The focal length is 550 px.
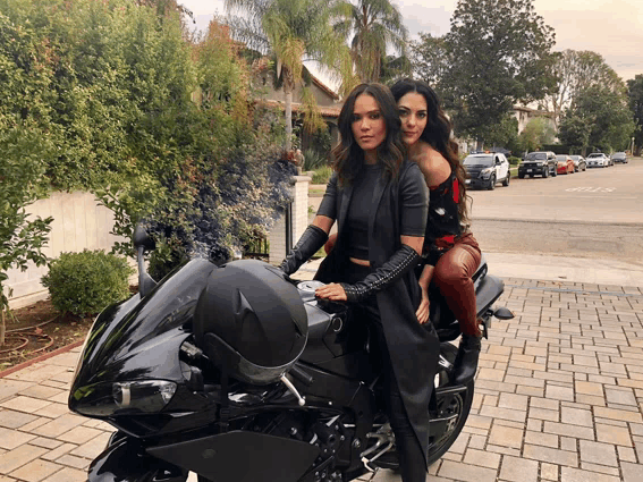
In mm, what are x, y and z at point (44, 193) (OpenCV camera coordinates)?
(-2815, -483, 5653)

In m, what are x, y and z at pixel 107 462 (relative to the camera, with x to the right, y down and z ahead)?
(-0.64, 0.66, 1.64)

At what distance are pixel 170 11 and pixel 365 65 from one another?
899 inches

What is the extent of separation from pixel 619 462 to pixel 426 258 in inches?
71.2

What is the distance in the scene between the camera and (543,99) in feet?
126

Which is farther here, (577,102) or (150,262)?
(577,102)

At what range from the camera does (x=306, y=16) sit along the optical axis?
23113 mm

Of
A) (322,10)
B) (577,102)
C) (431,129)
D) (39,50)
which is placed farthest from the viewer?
(577,102)

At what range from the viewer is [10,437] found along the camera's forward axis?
348 centimetres

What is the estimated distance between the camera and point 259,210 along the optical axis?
8112 mm

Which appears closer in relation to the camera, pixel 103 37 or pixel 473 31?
pixel 103 37

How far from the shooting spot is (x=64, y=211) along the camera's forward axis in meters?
6.64

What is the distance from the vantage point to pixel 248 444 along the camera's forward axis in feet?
5.47

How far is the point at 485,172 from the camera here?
976 inches

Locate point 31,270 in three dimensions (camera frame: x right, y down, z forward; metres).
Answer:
(-3.26, 0.33, 6.22)

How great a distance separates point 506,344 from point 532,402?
1.39 m

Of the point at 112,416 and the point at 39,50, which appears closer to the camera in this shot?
the point at 112,416

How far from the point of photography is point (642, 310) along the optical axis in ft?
21.7

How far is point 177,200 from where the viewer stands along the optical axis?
682 cm

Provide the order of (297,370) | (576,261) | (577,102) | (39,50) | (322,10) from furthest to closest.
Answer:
(577,102) → (322,10) → (576,261) → (39,50) → (297,370)

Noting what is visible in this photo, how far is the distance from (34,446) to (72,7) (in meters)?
5.20

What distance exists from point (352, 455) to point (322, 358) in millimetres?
474

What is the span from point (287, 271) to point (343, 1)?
27.4 meters
